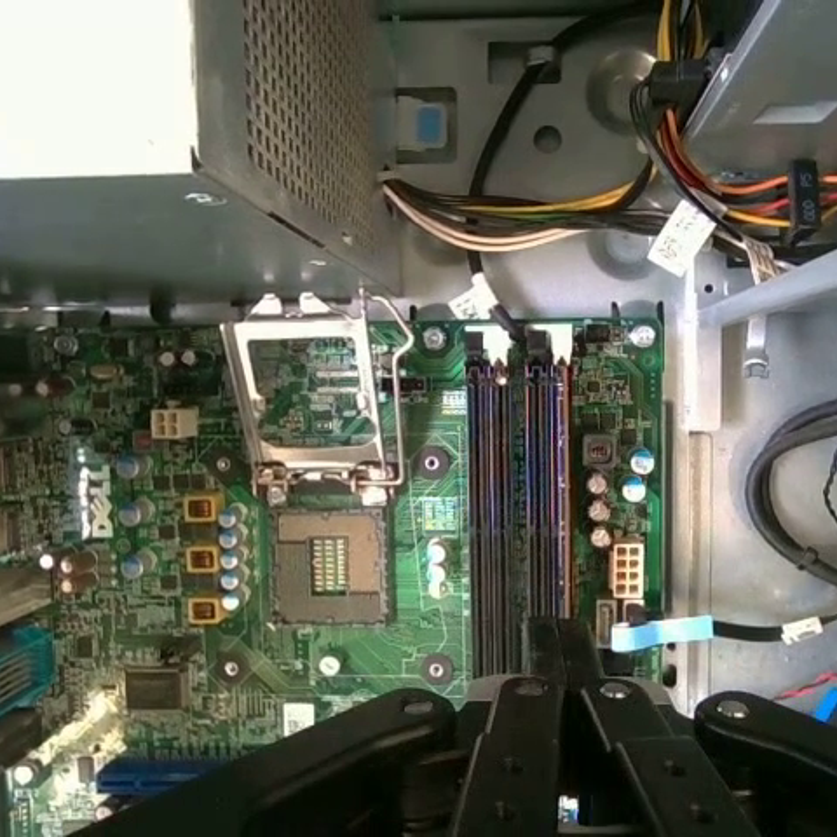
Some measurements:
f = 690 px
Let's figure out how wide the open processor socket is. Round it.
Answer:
4 cm
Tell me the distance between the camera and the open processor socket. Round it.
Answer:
25 cm
